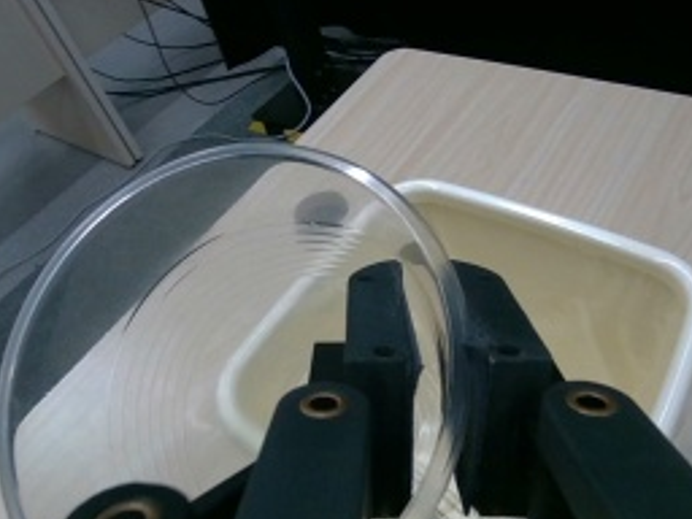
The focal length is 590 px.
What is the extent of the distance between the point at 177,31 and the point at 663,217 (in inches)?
79.87

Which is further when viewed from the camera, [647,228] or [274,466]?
[647,228]

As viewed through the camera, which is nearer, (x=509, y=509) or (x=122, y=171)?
(x=509, y=509)

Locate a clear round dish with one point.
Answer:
(209, 341)

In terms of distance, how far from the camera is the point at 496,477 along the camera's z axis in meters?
0.081

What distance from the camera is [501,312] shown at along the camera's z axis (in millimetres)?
92

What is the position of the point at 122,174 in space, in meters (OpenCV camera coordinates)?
(-0.652, -0.249, 1.763)

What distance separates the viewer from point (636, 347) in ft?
0.901

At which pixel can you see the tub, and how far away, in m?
(669, 301), 0.236 m

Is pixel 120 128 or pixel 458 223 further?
pixel 120 128

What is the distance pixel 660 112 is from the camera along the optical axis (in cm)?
49.7

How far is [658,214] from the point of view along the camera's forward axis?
0.432m

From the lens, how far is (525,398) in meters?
0.078

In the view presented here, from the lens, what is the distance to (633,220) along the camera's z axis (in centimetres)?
43.3

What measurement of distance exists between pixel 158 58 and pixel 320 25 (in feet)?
2.383

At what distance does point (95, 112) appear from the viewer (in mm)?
1654

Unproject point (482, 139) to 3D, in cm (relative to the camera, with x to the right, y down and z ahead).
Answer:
(12.4, -10.9, 52.8)

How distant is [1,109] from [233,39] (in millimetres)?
619

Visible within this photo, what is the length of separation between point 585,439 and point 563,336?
0.260 meters
